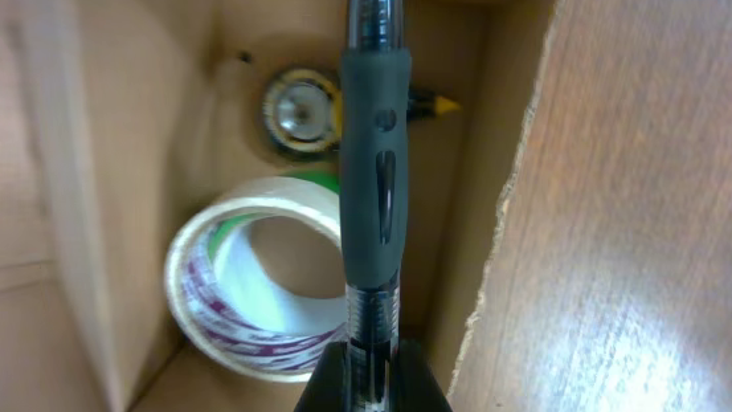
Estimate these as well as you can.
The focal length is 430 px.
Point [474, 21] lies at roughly 20.0 centimetres from the camera.
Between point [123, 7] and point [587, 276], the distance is 25.3 centimetres.
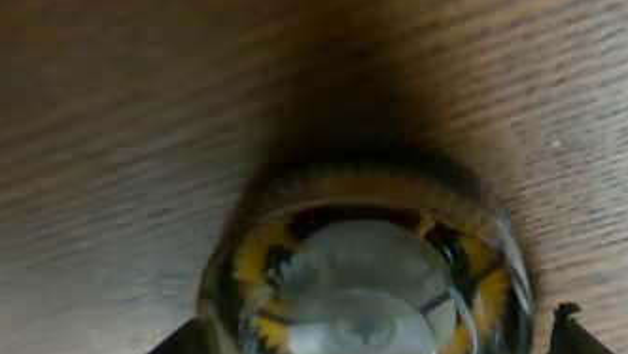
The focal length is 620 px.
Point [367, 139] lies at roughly 8.8 centimetres from the camera.
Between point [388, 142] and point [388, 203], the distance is 1.1 centimetres.
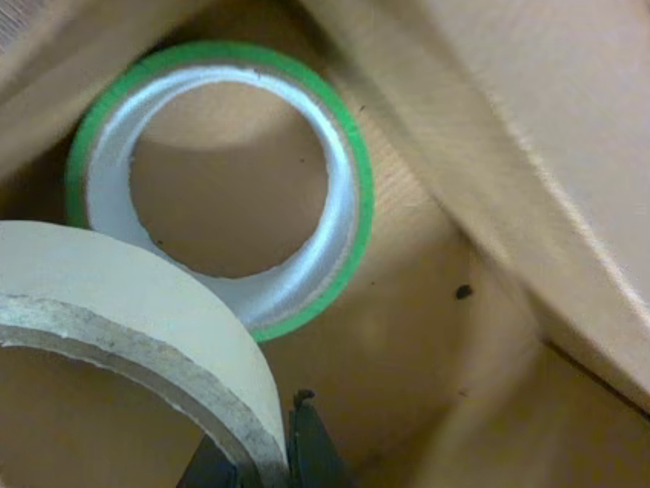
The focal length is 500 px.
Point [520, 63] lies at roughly 10.9 centimetres from the camera.
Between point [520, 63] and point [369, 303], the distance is 12.2 centimetres.
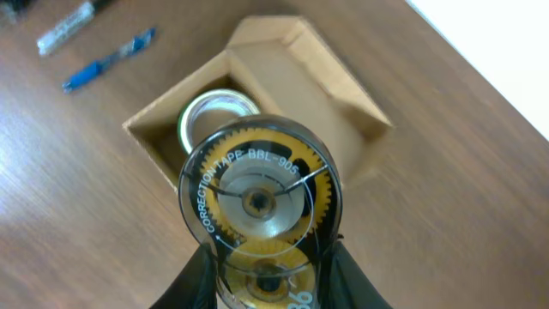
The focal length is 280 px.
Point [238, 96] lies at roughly 31.6 centimetres from the camera.
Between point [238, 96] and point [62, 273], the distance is 31.1 centimetres.
